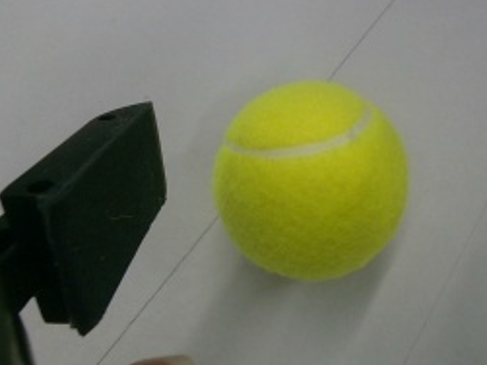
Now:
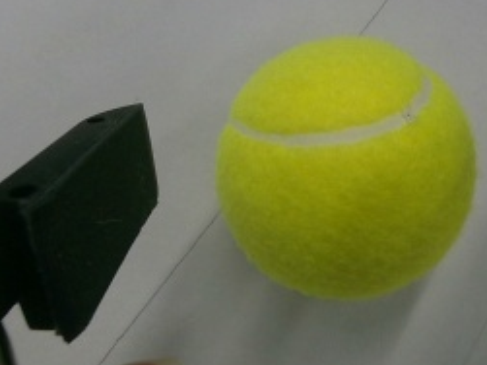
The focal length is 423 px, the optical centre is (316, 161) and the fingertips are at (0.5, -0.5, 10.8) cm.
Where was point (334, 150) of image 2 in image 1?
[298, 160]
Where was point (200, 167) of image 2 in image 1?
[199, 184]
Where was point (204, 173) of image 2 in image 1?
[203, 189]
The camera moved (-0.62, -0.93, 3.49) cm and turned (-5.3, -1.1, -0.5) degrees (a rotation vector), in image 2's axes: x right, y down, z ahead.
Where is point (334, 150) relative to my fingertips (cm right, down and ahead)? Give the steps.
In image 1: (298, 160)
Lens distortion: small
With the camera's turn undone = (298, 160) rotated by (5.3, 1.1, 0.5) degrees = (306, 121)
Parallax in y = 121 - 150 = -29 px
Pixels from centre = 121 - 161 = -40 px
Depth = (focal length · move down - pixels from centre · move ahead) / parallax = (423 · (-0.93) - (-40) · 3.49) / (-29) = (-393.39 - (-139.6)) / (-29) = -253.79 / (-29) = 8.8 cm
Right of the camera = (x - centre x) · depth / focal length = (334 - 316) · 8.8 / 423 = 0.4 cm
Down from the camera = (y - centre y) · depth / focal length = (150 - 161) · 8.8 / 423 = -0.2 cm
Offset = (right, down, depth) - fingertips = (0.4, -0.2, 8.8) - (0.5, -0.5, 10.8) = (-0.1, 0.3, -2.0) cm
Would the fingertips close on that exact spot? yes
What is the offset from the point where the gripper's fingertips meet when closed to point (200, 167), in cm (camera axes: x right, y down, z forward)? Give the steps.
In image 1: (199, 184)
Lens distortion: small
With the camera's turn undone = (199, 184) rotated by (5.3, 1.1, 0.5) degrees = (208, 144)
Parallax in y = 144 - 167 = -23 px
Pixels from centre = 144 - 161 = -17 px
Depth = (focal length · move down - pixels from centre · move ahead) / parallax = (423 · (-0.93) - (-17) · 3.49) / (-23) = (-393.39 - (-59.33)) / (-23) = -334.06 / (-23) = 14.5 cm
Right of the camera = (x - centre x) · depth / focal length = (200 - 316) · 14.5 / 423 = -4.0 cm
Down from the camera = (y - centre y) · depth / focal length = (167 - 161) · 14.5 / 423 = 0.2 cm
Offset = (right, down, depth) - fingertips = (-4.0, 0.2, 14.5) - (0.5, -0.5, 10.8) = (-4.5, 0.7, 3.7) cm
Would the fingertips close on that exact spot? no
